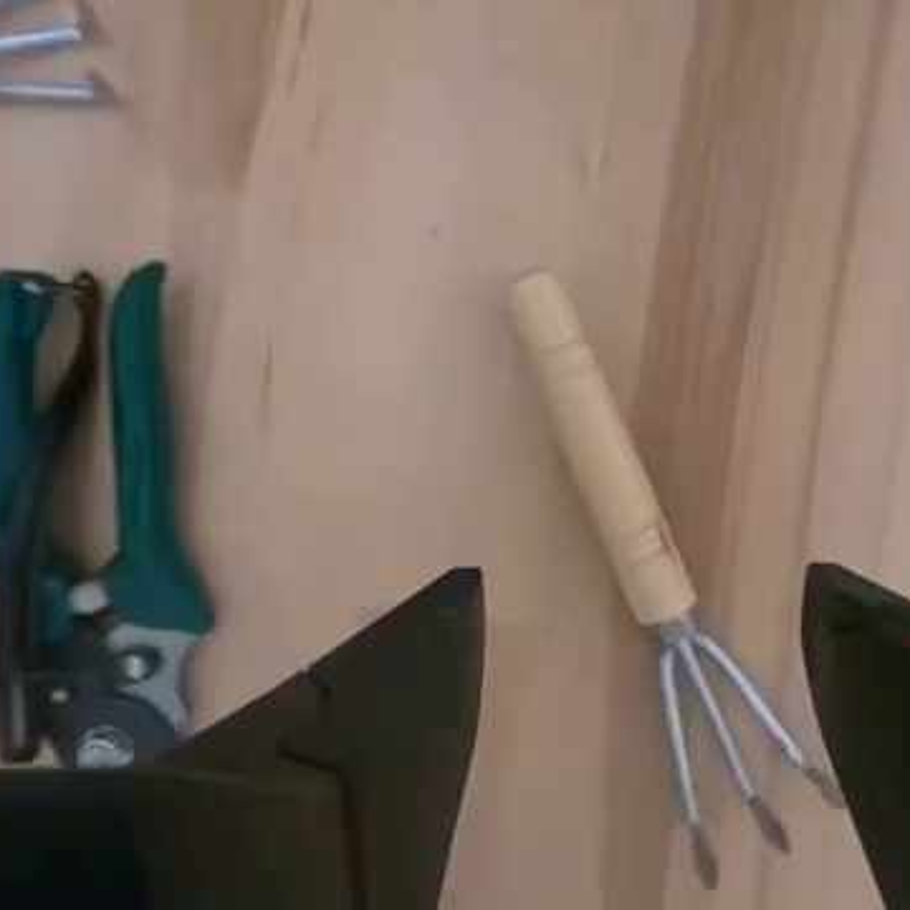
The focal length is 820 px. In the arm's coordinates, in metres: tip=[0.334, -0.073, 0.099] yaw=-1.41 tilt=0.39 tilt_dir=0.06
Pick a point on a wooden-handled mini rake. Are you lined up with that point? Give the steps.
Wooden-handled mini rake: at (592, 438)
Where the gripper would land: (596, 545)
Offset right in the picture ≈ -0.002 m
Offset up in the picture ≈ 0.027 m
Picture right, in the arm's axes = (cos(yaw), sin(yaw)) = (cos(-1.41), sin(-1.41)) = (0.160, -0.987)
Picture up, in the arm's axes = (-sin(yaw), cos(yaw)) = (0.987, 0.160)
Move = offset right · picture right + offset up · picture up = -0.002 · (0.160, -0.987) + 0.027 · (0.987, 0.160) = (0.026, 0.006) m
Goal = tip + move = (0.334, -0.073) + (0.026, 0.006) = (0.360, -0.067) m
Distance to move = √(0.026² + 0.006²) = 0.027 m
Lined up (within 0.02 m)? 0.027 ≥ 0.02, so no
